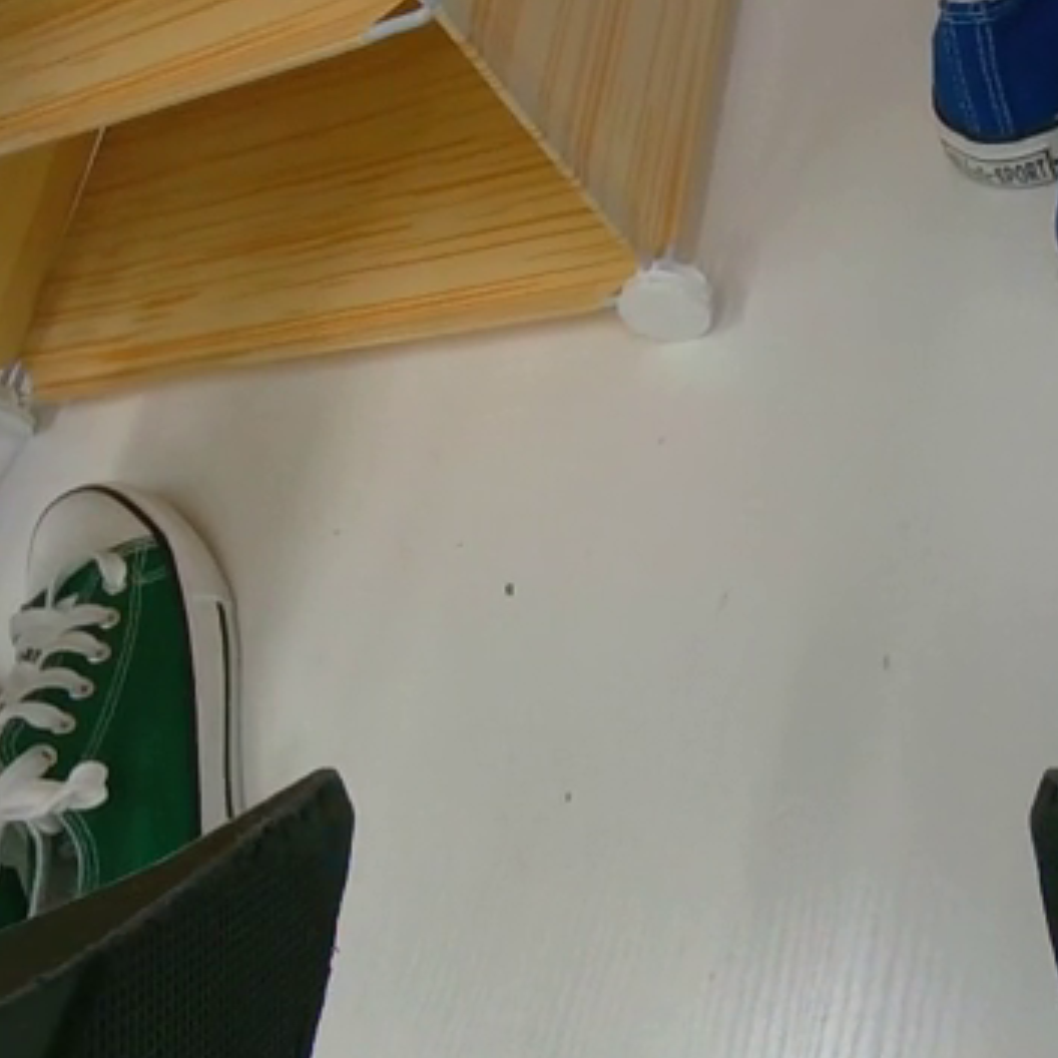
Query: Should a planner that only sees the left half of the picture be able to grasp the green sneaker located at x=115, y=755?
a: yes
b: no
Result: a
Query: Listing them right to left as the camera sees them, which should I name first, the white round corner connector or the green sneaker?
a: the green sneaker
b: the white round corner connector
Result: b
